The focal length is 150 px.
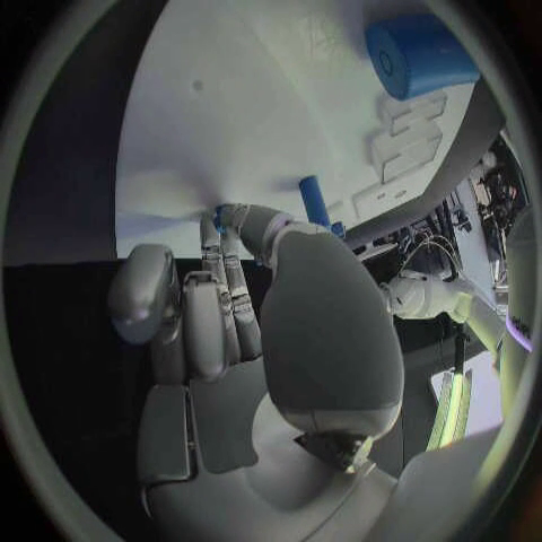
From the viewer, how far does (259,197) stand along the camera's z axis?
0.136 meters

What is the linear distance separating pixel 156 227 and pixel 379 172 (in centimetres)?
21.6

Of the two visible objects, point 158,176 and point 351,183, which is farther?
point 351,183

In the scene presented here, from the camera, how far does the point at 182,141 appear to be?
6.4 cm

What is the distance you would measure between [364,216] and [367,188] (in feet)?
0.358

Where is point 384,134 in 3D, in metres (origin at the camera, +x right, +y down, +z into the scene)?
(0.099, -0.092, 0.087)

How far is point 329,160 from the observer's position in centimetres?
11.3

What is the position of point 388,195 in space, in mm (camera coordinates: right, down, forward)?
(192, -94, 186)

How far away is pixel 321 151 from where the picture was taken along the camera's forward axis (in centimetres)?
10.3

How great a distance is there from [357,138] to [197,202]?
13.8cm

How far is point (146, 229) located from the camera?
0.114 m

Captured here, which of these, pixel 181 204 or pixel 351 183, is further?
pixel 351 183

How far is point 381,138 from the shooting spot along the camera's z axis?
0.296 feet

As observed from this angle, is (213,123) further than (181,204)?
No

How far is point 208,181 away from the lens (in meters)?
0.098

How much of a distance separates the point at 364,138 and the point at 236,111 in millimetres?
103

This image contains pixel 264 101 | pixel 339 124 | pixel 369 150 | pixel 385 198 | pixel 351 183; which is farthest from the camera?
pixel 385 198

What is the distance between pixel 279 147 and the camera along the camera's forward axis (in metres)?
0.091

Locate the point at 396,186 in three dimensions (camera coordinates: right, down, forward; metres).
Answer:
(0.189, -0.098, 0.163)

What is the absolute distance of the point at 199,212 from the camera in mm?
126

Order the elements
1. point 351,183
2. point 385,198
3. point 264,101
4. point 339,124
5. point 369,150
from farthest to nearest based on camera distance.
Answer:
point 385,198, point 351,183, point 369,150, point 339,124, point 264,101

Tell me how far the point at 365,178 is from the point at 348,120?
9.1 centimetres

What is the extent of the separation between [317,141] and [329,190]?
0.072 m
